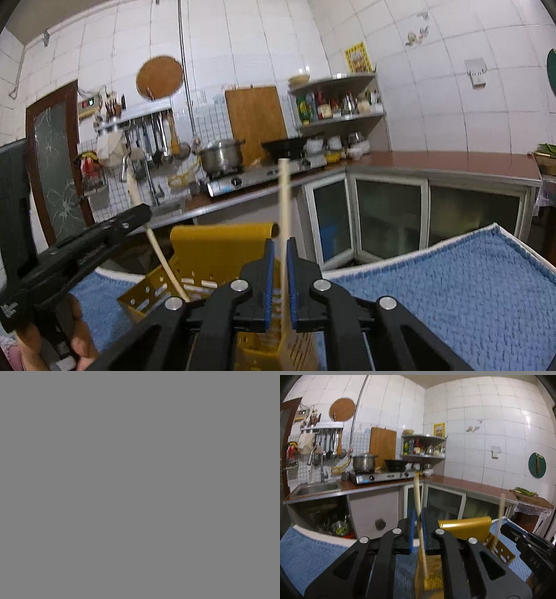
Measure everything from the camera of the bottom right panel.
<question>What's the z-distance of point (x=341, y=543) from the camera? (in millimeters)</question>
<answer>around 223 millimeters</answer>
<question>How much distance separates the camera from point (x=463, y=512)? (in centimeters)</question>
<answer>around 103.5 centimeters</answer>
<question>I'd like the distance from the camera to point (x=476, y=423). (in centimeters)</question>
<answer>around 123.2 centimeters</answer>
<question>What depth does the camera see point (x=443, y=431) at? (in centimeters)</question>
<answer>around 164.5 centimeters</answer>
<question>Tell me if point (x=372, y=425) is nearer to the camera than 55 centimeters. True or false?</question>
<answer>false</answer>
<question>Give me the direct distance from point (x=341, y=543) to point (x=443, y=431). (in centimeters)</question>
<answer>around 192.7 centimeters</answer>
